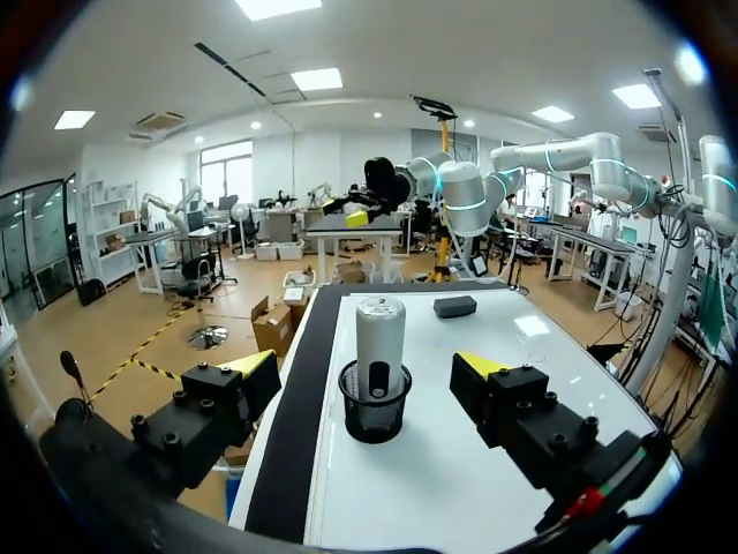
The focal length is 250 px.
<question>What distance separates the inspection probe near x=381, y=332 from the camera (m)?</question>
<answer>Around 0.222 m</answer>
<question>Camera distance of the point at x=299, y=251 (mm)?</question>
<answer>Around 3738 mm</answer>
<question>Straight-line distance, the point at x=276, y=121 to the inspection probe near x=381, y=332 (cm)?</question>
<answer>Around 490.0 cm</answer>
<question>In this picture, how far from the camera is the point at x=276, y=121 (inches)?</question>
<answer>Around 149.1 in</answer>
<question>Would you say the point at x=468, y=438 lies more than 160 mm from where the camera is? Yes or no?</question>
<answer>Yes</answer>
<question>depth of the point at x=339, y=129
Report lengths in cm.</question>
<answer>Around 457.5 cm</answer>
